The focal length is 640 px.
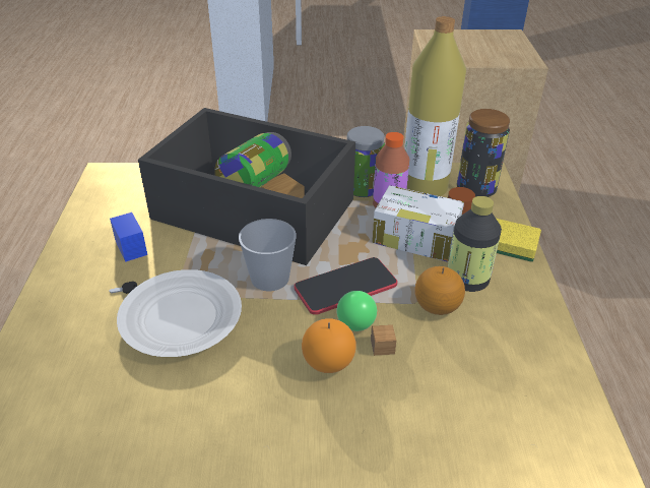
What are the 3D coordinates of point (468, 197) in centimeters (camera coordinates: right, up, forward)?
(24.8, 8.0, 110.4)

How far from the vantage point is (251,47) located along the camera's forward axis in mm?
2807

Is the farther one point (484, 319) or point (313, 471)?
point (484, 319)

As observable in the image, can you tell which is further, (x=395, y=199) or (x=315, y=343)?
(x=395, y=199)

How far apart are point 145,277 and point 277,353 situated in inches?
10.38

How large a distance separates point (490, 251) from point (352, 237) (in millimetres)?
243

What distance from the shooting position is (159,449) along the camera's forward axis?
75.8 cm

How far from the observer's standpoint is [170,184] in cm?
103.8

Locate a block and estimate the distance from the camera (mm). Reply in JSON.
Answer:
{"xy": [128, 236], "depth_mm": 998}

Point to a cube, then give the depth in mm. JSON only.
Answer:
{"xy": [383, 340], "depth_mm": 857}

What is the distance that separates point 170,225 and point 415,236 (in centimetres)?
41.9

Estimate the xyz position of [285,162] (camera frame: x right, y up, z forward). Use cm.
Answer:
(-6.7, 14.1, 110.0)

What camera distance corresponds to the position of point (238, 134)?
1.168 m

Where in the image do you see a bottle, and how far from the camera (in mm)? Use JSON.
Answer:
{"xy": [390, 166], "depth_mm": 1070}

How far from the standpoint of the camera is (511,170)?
7.746ft

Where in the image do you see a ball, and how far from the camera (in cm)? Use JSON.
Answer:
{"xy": [356, 310], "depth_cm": 87.2}

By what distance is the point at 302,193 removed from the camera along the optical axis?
3.595 feet

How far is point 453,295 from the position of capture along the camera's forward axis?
895 millimetres

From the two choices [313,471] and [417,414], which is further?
[417,414]

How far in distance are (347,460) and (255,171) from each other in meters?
0.469

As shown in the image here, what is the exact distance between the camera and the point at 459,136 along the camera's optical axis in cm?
227.0
